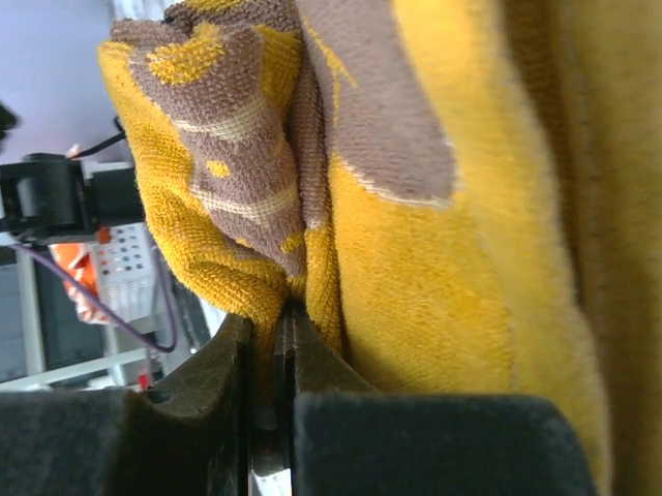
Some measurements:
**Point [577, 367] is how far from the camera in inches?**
Somewhere near 2.4 inches.

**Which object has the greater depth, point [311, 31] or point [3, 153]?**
The more distant is point [3, 153].

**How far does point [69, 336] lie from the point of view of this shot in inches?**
That's 79.2 inches.

